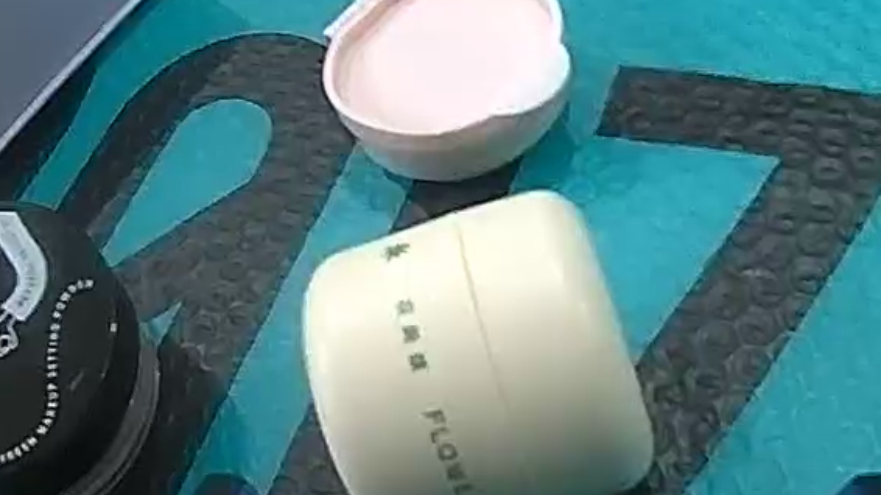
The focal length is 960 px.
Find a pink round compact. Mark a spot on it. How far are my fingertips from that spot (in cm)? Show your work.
Where the fingertips would meet: pixel (554, 494), depth ≈ 12.9 cm
Pink round compact: pixel (445, 64), depth ≈ 22.0 cm
Forward = object depth - fingertip depth = 22.0 - 12.9 = 9.1 cm
Right of the fingertips ≈ -2.4 cm
Down from the fingertips ≈ -7.5 cm
Straight-line distance = sqrt(forward^2 + right^2 + down^2) = sqrt(9.1^2 + (-2.4)^2 + (-7.5)^2) = 12.0 cm
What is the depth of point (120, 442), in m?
0.179
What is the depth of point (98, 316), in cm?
17.7
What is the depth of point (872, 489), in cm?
11.0
